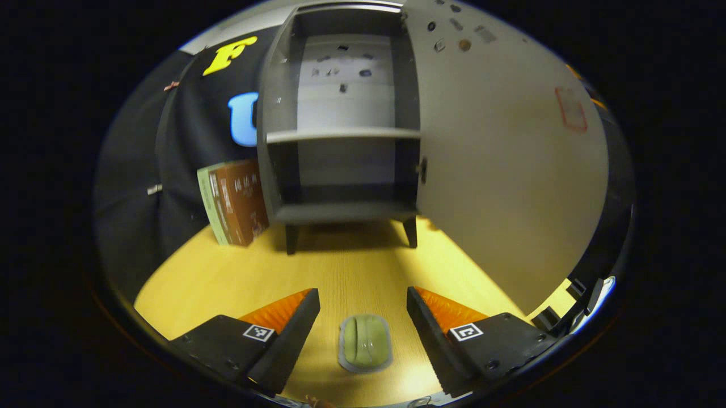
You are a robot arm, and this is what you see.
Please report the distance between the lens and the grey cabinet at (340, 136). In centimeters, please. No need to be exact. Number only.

34

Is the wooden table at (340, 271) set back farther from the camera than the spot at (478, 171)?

yep

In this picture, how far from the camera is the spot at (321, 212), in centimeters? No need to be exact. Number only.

41

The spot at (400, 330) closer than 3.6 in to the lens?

nope

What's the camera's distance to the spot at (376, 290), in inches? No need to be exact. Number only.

13

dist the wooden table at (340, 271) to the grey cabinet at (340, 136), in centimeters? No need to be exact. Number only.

33

